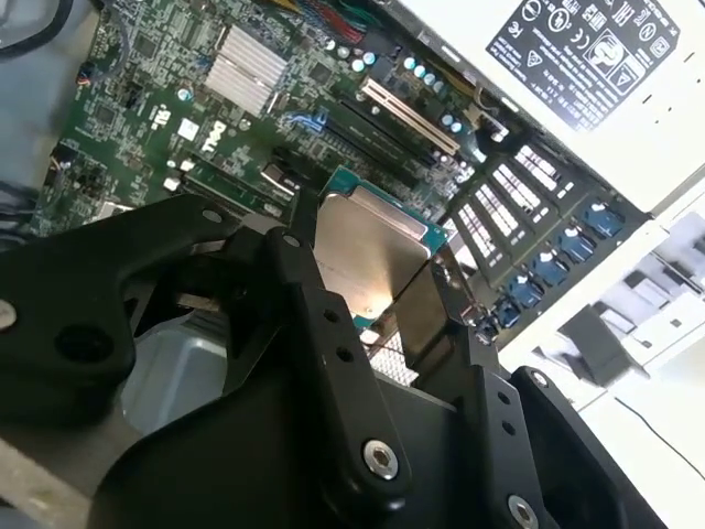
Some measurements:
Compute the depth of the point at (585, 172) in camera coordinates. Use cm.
approx. 26.0 cm
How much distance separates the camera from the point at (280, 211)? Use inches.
approx. 14.3 in
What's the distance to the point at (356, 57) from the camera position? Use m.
approx. 0.302 m
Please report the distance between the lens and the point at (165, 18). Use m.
approx. 0.284 m
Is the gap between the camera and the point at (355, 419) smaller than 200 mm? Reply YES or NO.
YES
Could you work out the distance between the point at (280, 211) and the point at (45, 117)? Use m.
approx. 0.188 m
